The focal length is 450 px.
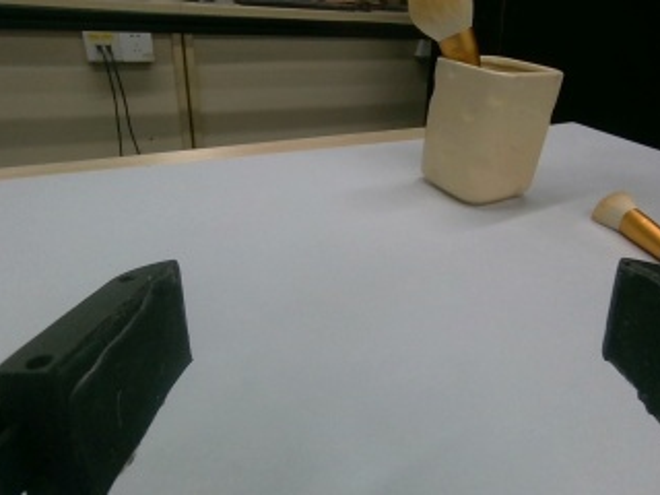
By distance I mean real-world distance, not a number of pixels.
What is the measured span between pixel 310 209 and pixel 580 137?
0.445m

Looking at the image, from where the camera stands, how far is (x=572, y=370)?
215 millimetres

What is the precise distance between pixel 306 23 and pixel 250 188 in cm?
90.0

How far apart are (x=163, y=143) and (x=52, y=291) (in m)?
1.329

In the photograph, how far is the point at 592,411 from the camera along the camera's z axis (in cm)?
19.5

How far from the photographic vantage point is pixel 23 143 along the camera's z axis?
1.276 m

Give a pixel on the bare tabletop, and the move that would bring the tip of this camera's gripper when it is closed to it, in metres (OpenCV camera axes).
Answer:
(326, 287), offset (-0.017, 0.016, 0.152)

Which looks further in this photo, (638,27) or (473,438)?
(638,27)

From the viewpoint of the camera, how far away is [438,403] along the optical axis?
0.196 m

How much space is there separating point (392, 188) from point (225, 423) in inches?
10.47

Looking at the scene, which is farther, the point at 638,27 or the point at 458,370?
the point at 638,27

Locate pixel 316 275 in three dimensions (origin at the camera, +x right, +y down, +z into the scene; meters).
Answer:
(-0.008, 0.017, 0.275)

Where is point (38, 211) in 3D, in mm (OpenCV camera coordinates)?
(-206, -26, 325)

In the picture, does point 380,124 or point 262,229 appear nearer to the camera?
point 262,229

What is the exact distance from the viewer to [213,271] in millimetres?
274

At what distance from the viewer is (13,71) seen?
1189mm

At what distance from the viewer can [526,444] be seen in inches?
7.05

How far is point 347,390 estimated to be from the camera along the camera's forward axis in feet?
0.655
